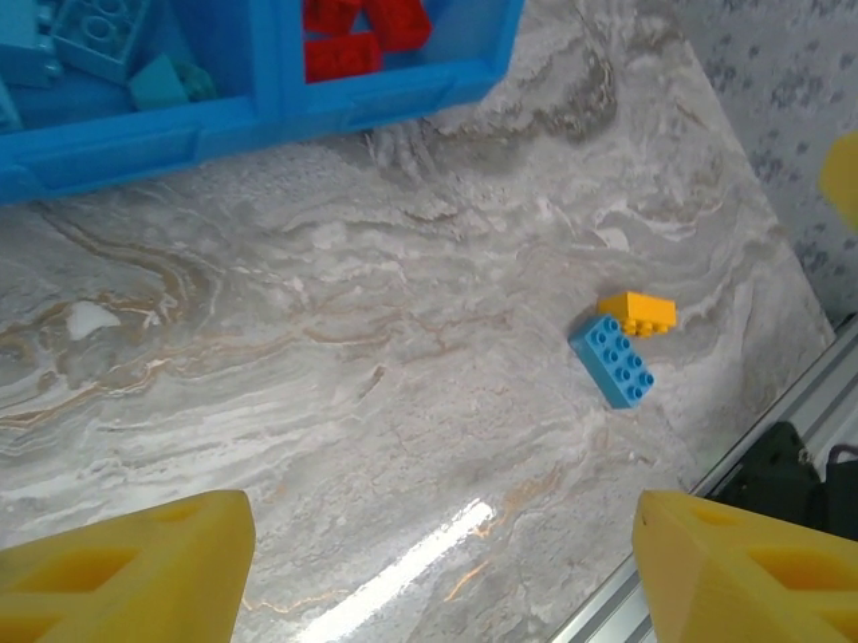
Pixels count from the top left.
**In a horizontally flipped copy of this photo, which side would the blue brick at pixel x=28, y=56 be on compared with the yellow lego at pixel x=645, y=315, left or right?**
Right.

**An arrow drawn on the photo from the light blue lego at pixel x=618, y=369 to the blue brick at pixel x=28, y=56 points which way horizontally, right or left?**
Left.

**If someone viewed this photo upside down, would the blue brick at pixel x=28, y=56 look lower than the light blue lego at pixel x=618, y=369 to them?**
Yes.

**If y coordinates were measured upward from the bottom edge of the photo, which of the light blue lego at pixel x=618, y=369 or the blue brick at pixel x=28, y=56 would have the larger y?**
The blue brick.

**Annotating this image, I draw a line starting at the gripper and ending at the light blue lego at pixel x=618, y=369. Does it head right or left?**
Right.

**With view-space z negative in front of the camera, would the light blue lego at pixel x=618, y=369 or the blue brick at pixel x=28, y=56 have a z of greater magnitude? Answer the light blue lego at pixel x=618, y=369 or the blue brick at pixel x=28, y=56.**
The light blue lego.

